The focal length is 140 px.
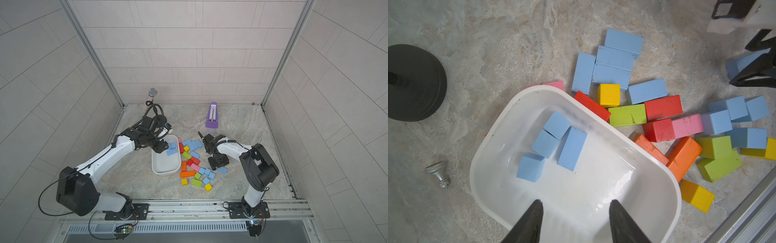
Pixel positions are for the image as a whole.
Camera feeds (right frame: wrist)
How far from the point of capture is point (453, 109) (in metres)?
0.22

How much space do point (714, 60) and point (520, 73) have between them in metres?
0.34

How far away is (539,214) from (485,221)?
0.668ft

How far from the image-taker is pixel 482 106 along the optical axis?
0.22m

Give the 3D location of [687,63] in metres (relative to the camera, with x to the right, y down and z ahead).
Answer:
(0.193, -0.104, 0.235)

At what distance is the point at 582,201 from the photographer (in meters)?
0.22

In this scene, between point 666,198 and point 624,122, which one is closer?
point 666,198

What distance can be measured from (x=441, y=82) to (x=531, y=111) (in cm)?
14.9

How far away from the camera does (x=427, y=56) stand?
8.16 inches

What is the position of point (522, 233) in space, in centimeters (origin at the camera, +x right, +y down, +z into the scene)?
(-2.6, 4.7, 6.4)

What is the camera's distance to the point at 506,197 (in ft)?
0.63

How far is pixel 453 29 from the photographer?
0.730 feet

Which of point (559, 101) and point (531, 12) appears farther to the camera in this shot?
point (531, 12)

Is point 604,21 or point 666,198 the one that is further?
point 604,21

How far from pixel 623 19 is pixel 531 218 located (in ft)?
0.96

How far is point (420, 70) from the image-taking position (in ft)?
0.67

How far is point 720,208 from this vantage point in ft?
0.76

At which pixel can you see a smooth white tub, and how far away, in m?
(488, 189), 0.172 m
